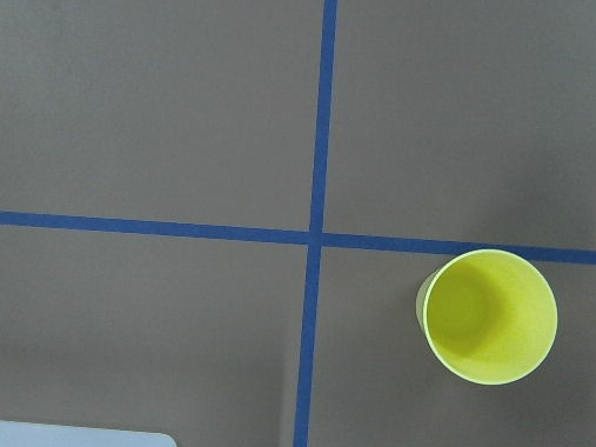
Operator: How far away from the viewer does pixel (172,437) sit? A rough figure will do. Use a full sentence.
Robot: The estimated depth of pixel (172,437) from the camera is 40 centimeters.
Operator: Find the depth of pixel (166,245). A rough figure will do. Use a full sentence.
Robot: From where the picture was taken, pixel (166,245) is about 41 centimeters away.
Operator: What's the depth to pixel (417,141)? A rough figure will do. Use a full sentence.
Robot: From where the picture was taken, pixel (417,141) is about 41 centimeters away.
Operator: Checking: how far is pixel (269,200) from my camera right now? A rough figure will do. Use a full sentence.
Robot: The image puts pixel (269,200) at a depth of 41 centimeters.
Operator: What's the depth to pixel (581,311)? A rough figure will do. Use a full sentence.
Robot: The range from the camera to pixel (581,311) is 40 centimeters.
